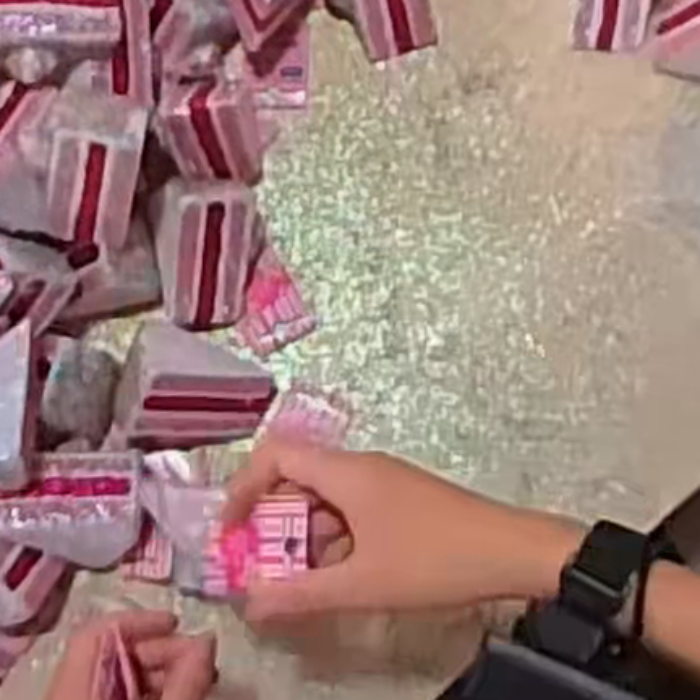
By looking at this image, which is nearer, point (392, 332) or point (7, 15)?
point (7, 15)

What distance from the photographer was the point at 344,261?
78.3cm

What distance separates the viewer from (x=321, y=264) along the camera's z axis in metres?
0.782

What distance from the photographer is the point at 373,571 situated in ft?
1.728

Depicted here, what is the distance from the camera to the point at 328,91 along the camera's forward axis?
2.597ft

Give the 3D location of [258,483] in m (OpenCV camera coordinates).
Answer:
(-0.042, 0.061, 0.570)

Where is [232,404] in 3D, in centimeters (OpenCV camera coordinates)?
(-7.1, 3.2, 74.2)

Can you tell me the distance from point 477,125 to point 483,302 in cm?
11.6

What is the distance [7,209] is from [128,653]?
274 mm

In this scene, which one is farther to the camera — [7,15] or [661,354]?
[661,354]

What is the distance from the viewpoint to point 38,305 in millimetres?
700

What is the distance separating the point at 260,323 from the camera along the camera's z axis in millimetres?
777

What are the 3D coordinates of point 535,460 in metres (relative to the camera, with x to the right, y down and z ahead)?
(0.114, 0.068, 0.766)

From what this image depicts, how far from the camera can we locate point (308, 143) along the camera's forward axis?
0.788 m

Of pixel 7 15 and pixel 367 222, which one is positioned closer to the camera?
pixel 7 15

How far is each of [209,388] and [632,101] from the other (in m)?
0.330

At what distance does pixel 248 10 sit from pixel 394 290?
0.196 metres

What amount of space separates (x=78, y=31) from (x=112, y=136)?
0.076 metres

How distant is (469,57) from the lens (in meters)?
0.803

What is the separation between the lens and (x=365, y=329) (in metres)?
0.778

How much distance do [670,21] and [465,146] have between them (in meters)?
0.147
